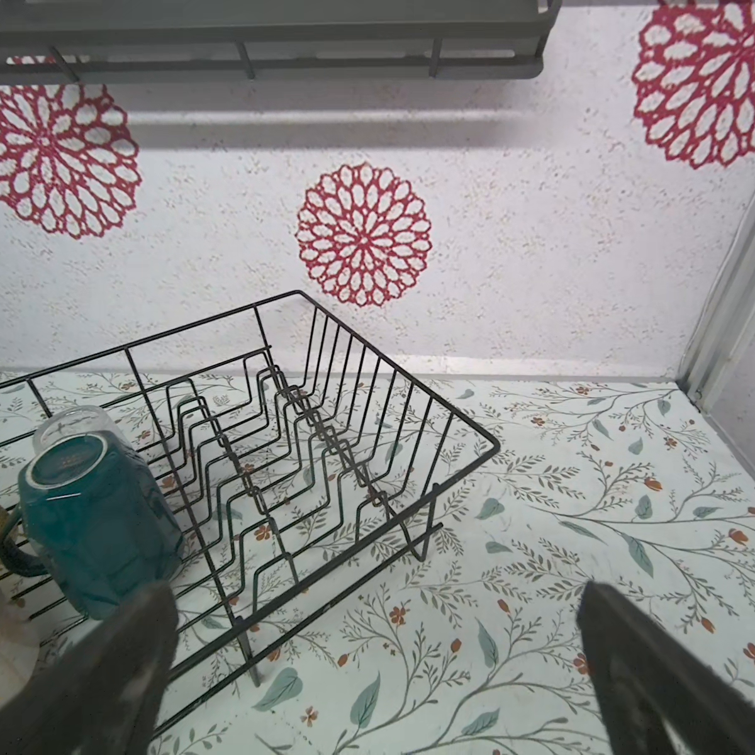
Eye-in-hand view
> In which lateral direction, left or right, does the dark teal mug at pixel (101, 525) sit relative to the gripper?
left
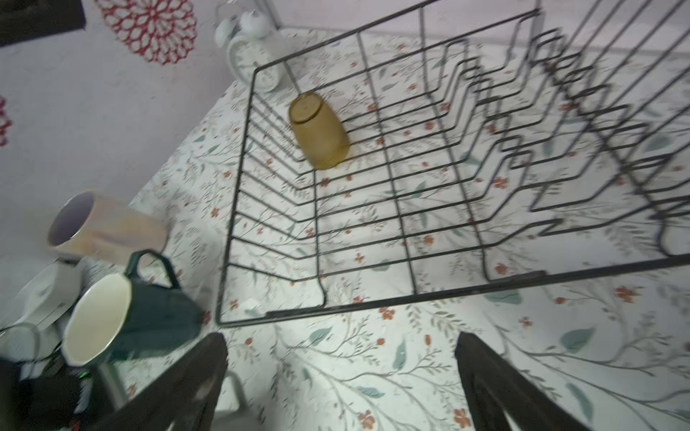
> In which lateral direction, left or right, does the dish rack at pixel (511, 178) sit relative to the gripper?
right
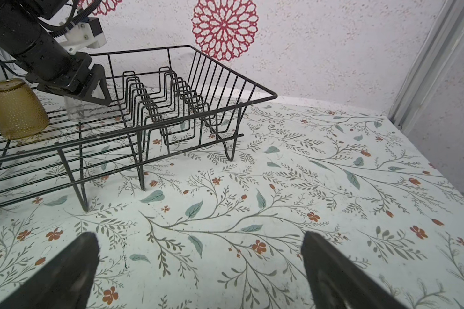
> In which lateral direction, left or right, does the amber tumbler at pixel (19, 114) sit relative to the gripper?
left
